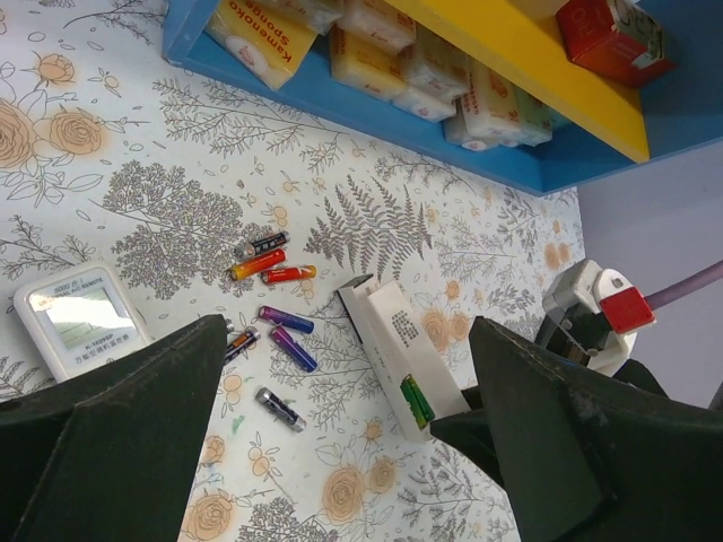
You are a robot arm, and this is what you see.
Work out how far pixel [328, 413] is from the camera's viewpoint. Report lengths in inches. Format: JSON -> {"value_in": 13.5}
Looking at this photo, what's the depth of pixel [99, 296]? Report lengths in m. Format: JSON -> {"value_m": 0.237}
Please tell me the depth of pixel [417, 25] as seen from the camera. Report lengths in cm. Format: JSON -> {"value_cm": 38.3}
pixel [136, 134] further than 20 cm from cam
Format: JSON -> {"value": true}
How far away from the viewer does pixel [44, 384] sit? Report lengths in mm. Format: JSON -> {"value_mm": 231}
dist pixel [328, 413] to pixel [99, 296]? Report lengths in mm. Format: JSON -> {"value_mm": 185}
